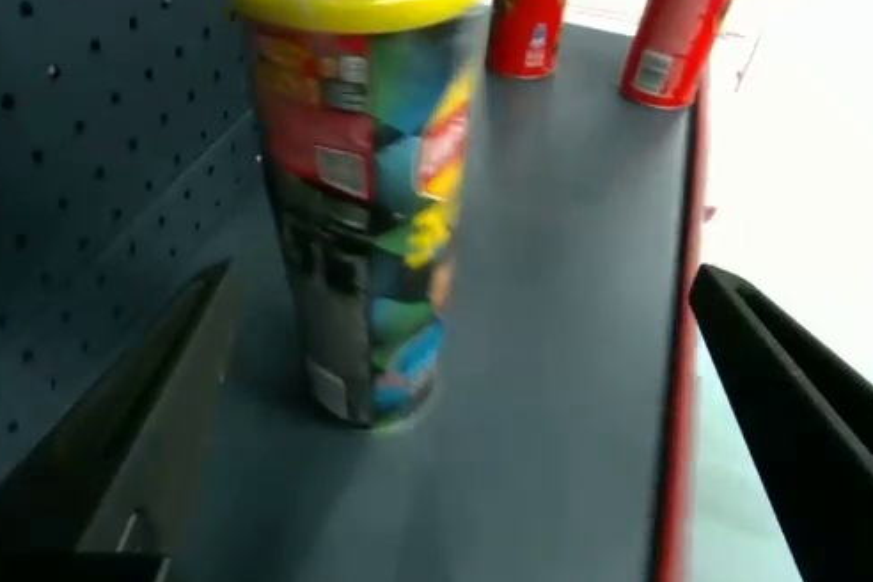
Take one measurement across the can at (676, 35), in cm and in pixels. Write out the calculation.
Actual size ≈ 5.9 cm
Opposite edges: (642, 22), (711, 49)
Size in pixels = sqrt((711 - 642)^2 + (49 - 22)^2) = 74 px
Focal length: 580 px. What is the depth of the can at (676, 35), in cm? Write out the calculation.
Distance from the camera = focal length * actual size / size in pixels = 580 * 5.9 / 74 = 46.2 cm
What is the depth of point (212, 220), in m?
0.38
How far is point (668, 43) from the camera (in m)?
0.46
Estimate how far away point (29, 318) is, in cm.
26.5
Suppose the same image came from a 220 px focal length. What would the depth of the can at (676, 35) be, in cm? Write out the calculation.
Distance from the camera = focal length * actual size / size in pixels = 220 * 5.9 / 74 = 17.5 cm
